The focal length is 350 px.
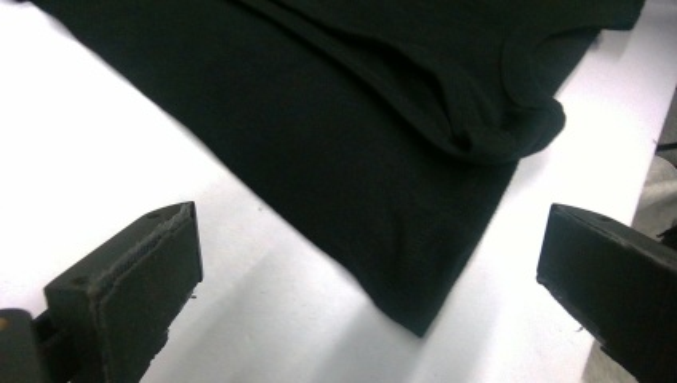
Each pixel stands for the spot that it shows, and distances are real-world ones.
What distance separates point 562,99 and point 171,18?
21.3cm

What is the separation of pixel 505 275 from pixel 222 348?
0.11m

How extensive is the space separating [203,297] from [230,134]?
0.212ft

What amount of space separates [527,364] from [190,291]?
0.370ft

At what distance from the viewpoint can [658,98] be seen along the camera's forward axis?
8.40 inches

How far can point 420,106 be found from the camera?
6.47 inches

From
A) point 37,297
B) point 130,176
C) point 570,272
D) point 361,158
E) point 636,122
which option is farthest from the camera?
point 636,122

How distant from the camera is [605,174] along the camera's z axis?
6.76 inches

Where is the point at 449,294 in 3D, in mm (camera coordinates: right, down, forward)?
(41, 38, 126)

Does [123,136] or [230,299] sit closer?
[230,299]

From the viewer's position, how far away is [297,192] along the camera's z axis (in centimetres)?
13.4

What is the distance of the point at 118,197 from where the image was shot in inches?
4.79

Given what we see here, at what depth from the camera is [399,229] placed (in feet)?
0.44

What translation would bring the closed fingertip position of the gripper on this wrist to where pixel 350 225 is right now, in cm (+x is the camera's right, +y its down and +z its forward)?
(-0.6, 0.7, 1.8)

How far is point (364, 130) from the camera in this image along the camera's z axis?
15.5 centimetres

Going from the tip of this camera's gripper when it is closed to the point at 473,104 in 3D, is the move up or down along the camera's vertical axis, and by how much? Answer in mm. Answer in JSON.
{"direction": "up", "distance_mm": 47}

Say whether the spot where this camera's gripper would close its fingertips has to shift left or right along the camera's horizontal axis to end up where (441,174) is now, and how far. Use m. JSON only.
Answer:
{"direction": "right", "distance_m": 0.035}

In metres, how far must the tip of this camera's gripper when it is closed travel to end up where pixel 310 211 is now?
0.03

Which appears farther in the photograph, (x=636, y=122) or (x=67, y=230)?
(x=636, y=122)

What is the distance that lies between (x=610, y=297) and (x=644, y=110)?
0.657 feet

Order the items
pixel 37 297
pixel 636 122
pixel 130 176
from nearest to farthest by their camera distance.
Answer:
1. pixel 37 297
2. pixel 130 176
3. pixel 636 122

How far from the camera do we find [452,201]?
14.4 centimetres

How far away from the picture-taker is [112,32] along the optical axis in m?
0.16

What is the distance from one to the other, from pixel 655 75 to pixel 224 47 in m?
0.27

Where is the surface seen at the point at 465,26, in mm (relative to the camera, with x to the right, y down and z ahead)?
(78, -100, 209)

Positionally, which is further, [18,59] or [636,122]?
[636,122]

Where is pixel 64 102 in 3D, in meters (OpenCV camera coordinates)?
(-0.108, -0.035, 0.136)
